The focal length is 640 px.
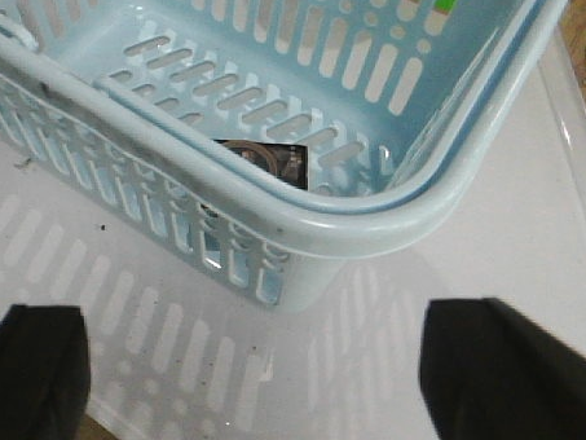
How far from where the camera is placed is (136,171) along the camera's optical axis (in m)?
0.315

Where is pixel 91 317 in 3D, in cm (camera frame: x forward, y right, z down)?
(38.4, -12.3, 5.9)

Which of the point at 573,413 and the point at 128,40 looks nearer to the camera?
the point at 573,413

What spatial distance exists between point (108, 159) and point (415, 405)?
227mm

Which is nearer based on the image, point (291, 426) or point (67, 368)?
point (67, 368)

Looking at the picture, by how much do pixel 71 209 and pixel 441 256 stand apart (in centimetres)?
24.9

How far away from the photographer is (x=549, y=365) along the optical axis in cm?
8.8

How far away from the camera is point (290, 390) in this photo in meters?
0.383

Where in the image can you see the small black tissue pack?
(264,162)

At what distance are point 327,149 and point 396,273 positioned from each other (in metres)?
0.099

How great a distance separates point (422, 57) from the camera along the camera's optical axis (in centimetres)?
40.3

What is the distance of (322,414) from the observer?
38.0 centimetres

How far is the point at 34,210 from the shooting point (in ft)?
1.347

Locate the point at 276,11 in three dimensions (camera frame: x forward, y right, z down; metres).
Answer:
(0.437, -0.011, -0.146)

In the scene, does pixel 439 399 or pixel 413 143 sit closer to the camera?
pixel 439 399

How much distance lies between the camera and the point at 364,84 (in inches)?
17.52

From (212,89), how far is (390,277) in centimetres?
18.7

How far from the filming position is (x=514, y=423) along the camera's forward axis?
84 millimetres
